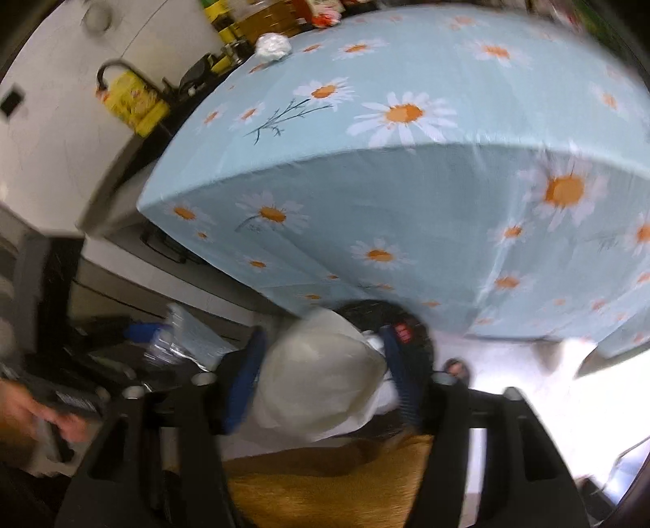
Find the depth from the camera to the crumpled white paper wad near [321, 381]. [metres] 0.085 m.
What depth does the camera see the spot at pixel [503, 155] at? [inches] 3.2 in from the camera.
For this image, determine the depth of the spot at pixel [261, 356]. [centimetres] 9.7 cm from the camera.
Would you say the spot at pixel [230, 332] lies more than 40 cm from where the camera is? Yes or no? Yes.
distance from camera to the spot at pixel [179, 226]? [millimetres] I'd estimate 256 mm.
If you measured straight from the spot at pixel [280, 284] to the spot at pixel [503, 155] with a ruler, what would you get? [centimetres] The distance is about 36.3 cm.
